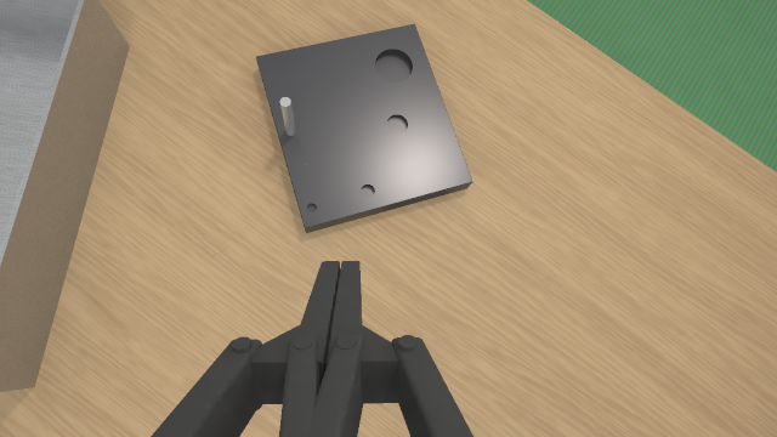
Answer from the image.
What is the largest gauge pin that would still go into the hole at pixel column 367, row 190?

1.2 centimeters

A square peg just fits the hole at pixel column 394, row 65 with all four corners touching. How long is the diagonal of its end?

3.4 centimeters

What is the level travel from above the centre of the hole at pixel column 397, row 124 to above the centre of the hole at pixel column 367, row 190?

6.6 centimeters

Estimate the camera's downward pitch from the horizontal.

74 degrees

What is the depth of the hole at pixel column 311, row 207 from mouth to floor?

0.4 centimeters

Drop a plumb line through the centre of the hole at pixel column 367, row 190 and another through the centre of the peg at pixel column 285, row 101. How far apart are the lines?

8.2 centimeters

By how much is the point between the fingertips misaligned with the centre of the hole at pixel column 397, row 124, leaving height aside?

17.0 centimeters

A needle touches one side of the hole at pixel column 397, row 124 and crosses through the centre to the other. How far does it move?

1.8 centimeters

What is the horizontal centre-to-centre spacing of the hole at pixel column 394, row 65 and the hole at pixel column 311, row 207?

14.9 centimeters

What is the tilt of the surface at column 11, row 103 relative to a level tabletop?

0 degrees

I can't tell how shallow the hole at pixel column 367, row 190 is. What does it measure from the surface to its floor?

0.5 centimeters

